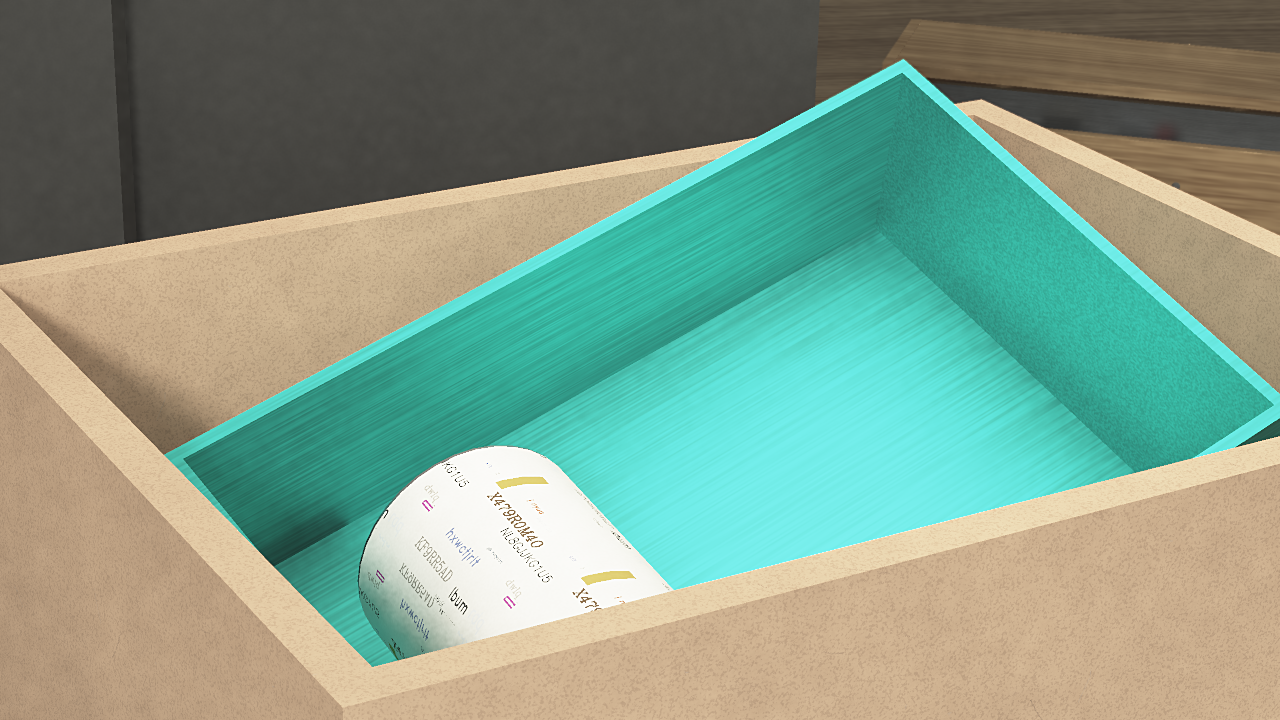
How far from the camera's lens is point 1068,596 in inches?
28.94

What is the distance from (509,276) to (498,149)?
0.757 ft

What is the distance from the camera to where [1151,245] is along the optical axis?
0.961 metres

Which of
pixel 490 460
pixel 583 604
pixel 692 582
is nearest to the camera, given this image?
pixel 583 604

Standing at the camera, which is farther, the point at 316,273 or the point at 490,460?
the point at 316,273

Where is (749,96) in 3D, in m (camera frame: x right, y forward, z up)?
(0.042, 1.076, 0.101)

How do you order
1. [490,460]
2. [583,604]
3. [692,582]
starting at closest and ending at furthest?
[583,604]
[490,460]
[692,582]

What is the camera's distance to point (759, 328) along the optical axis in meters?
0.955

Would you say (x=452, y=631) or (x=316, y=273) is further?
(x=316, y=273)

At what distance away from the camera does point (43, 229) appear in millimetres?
1071

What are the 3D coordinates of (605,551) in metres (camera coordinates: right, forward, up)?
(-0.010, 0.790, -0.054)

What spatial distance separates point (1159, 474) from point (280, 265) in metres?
0.308

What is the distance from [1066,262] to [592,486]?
169mm

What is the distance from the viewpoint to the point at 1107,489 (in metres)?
0.742

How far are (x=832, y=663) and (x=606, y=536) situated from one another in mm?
118

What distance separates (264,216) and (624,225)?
259mm

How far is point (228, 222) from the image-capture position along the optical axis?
1098mm

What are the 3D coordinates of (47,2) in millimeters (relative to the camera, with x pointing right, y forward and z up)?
(-219, 1036, 132)

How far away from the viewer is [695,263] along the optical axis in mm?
925

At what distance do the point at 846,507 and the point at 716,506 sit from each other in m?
0.042

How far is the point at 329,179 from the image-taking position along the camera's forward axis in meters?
1.091

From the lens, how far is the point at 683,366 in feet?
3.093
